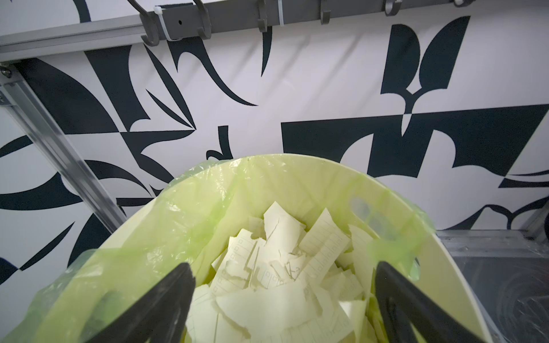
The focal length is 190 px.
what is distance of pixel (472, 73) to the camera 28.8 cm
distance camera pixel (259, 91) 32.6 cm
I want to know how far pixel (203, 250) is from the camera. 22.4 cm
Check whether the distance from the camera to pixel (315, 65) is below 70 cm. Yes
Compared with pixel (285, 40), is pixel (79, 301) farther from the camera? No
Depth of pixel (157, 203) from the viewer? 18.8 cm
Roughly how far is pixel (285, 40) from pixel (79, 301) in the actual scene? 33.3 cm
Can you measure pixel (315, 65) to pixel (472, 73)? 23.5 cm
